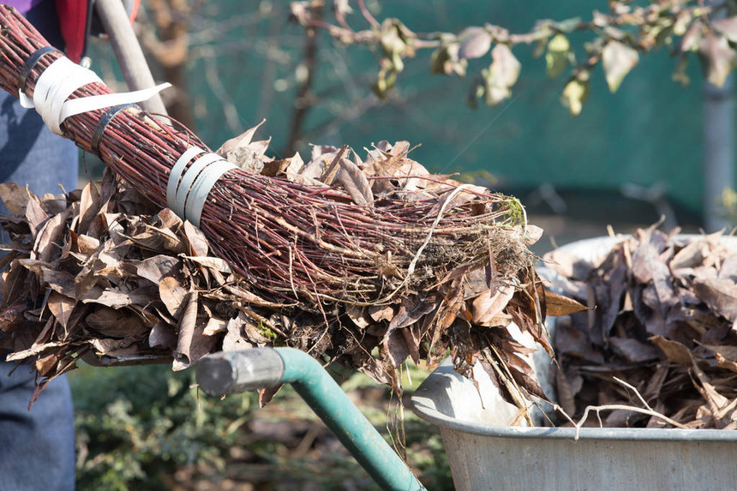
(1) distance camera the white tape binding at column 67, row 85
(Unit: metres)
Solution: 1.189m
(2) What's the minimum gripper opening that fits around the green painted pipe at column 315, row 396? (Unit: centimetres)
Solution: 3.2cm
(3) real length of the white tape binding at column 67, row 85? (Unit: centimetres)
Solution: 15.7cm
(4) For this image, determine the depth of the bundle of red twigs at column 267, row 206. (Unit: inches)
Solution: 44.1in
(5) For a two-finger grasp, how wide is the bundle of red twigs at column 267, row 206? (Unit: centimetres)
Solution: 9.8cm
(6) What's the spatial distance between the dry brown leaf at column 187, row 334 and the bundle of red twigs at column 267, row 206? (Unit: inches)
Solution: 5.8in
